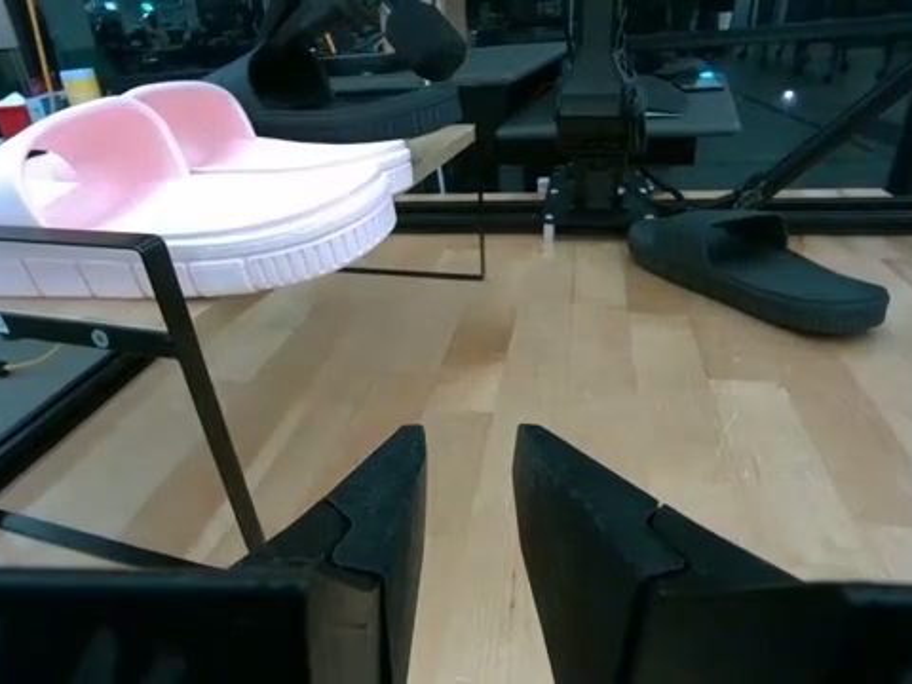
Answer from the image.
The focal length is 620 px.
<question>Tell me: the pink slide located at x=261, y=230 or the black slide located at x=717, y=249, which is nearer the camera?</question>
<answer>the pink slide</answer>
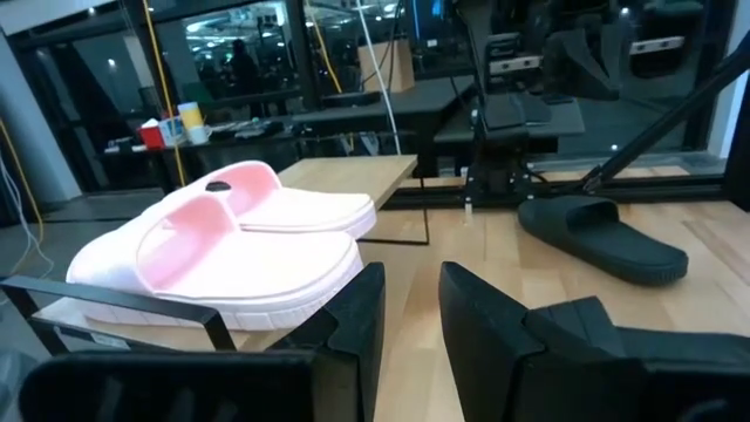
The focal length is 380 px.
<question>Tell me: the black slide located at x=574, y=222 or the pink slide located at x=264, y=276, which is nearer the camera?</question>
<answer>the pink slide</answer>
